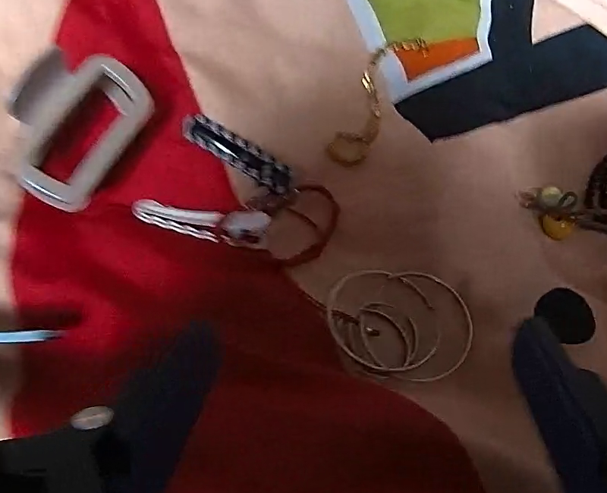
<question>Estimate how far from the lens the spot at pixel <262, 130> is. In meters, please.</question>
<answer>approximately 0.217 meters</answer>
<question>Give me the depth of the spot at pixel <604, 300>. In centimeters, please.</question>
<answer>approximately 18.1 centimeters</answer>
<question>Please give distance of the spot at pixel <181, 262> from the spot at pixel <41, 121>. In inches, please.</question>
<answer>approximately 3.1 inches</answer>
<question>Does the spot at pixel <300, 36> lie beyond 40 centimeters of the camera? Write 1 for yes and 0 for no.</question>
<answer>0</answer>
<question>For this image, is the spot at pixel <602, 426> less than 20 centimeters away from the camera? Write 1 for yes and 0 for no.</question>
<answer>1</answer>
